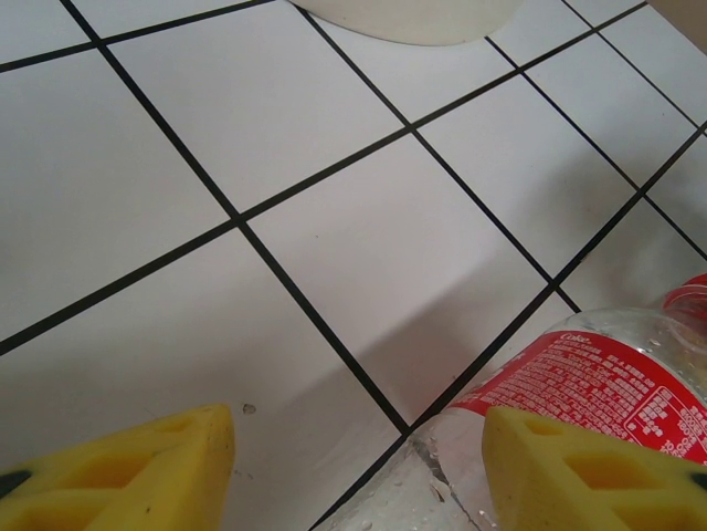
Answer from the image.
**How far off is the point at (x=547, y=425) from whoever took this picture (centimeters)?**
8.0 cm.

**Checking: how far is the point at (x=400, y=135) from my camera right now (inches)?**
8.3 in.

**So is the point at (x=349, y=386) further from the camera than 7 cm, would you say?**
Yes.

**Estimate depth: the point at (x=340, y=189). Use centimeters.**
18.6 cm.

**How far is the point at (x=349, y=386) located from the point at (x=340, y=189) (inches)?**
3.2 in.

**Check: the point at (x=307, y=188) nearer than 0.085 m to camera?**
No.

